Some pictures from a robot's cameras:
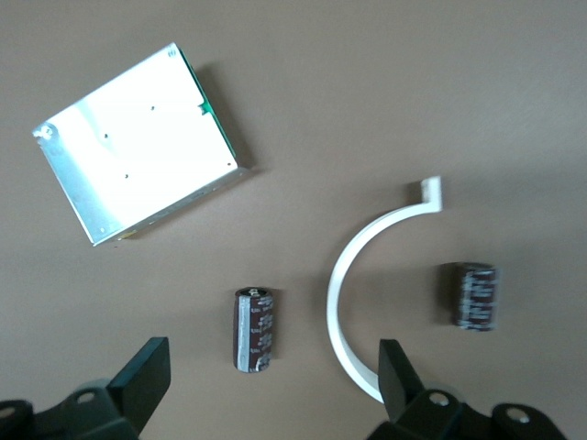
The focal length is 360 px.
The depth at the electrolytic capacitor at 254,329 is 28 cm.
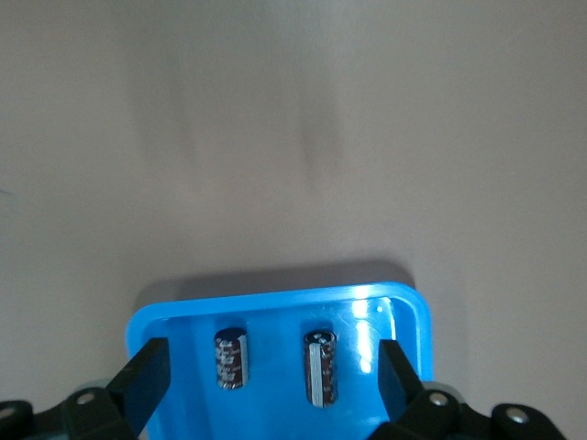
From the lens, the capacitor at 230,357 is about 31 cm away.
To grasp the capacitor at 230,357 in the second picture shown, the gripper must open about 3 cm.
